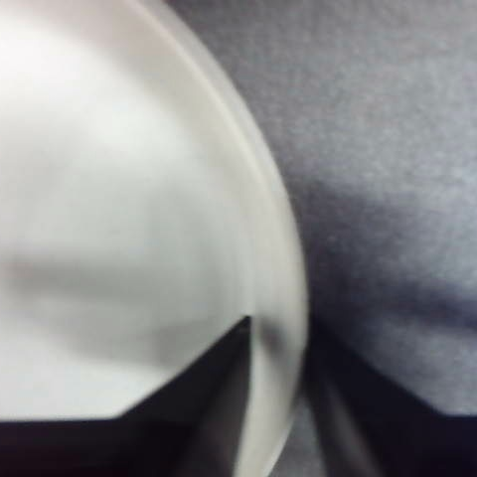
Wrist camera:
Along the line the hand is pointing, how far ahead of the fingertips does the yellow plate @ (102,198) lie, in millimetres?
About 27 mm.

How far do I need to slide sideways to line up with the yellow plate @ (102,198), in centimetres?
Left: 5.4 cm.

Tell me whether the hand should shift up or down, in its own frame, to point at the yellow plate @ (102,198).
Up.

